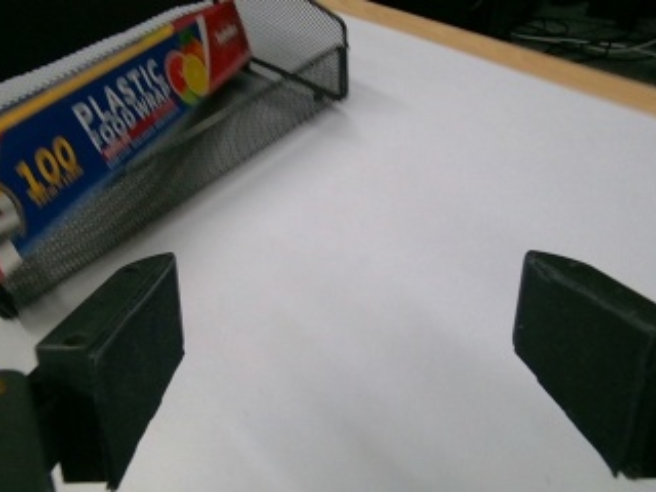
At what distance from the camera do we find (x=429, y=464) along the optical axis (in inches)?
8.21

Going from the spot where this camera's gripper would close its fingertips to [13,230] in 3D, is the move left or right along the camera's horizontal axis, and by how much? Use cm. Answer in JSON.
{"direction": "left", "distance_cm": 16.2}

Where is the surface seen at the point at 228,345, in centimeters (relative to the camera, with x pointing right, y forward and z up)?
(-5.7, 25.2, -5.7)

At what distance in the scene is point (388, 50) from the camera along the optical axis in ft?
1.470

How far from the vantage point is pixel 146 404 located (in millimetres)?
77

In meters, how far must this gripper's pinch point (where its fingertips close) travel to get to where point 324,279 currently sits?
0.167

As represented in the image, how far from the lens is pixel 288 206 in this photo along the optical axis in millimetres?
321

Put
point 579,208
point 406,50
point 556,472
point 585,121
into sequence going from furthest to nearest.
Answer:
point 406,50
point 585,121
point 579,208
point 556,472

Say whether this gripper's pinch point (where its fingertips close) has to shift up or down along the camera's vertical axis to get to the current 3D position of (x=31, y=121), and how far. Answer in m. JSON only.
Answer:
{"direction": "up", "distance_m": 0.071}

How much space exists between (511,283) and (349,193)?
12.5 centimetres

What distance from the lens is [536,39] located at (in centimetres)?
175.2

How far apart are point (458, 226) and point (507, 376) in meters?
0.104

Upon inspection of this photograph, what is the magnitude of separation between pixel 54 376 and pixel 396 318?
8.38 inches

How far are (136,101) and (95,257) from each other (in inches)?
4.13

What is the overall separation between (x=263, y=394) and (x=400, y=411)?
0.071 m

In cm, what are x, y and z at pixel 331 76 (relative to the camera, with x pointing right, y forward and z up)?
(0.2, 35.5, 13.5)

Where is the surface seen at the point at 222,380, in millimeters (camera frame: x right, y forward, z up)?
(-57, 240, -73)

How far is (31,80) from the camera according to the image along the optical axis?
463mm

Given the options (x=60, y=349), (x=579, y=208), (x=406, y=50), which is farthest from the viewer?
(x=406, y=50)

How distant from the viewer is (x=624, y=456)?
0.071m

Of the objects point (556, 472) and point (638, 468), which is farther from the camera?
point (556, 472)

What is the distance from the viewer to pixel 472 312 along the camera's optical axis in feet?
0.845

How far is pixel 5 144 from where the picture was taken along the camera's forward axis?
0.211m

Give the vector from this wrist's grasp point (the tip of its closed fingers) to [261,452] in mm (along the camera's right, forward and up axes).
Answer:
(-36, 103, -94)

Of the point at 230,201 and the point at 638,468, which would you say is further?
the point at 230,201

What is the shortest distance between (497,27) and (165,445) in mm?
1922

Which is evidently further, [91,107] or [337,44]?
[337,44]
